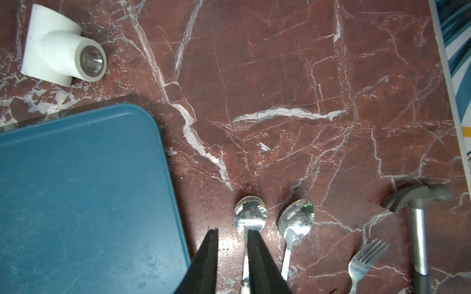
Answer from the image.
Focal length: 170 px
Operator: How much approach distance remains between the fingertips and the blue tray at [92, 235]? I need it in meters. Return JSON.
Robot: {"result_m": 0.057}
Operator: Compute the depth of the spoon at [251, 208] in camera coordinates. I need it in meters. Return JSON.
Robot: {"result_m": 0.166}
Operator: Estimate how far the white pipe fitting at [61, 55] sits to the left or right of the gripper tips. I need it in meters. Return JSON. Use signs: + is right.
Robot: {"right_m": -0.157}
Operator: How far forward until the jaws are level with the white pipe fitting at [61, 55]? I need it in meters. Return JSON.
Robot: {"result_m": 0.105}
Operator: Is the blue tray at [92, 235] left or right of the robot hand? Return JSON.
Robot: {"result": "left"}
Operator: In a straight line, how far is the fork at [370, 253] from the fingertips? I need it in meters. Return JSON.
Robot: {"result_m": 0.196}
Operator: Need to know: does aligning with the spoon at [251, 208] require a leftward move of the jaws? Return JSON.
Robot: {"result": false}
